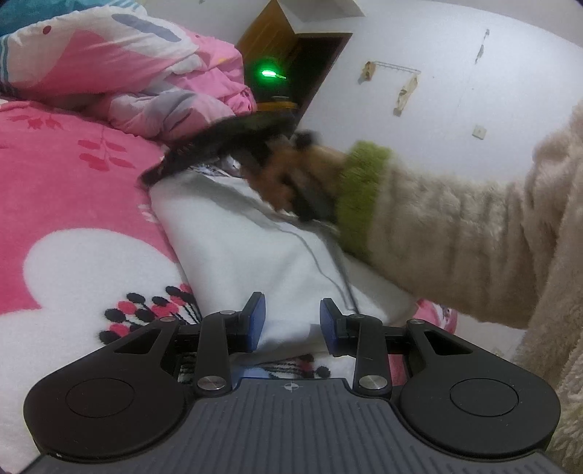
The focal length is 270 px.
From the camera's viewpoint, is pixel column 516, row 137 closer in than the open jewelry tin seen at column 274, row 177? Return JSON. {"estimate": null}
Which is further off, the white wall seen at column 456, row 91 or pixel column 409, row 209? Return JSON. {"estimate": "white wall seen at column 456, row 91"}
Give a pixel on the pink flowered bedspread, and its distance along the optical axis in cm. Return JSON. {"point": [66, 190], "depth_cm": 17.0}
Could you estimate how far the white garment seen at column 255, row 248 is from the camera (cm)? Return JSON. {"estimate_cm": 19.7}
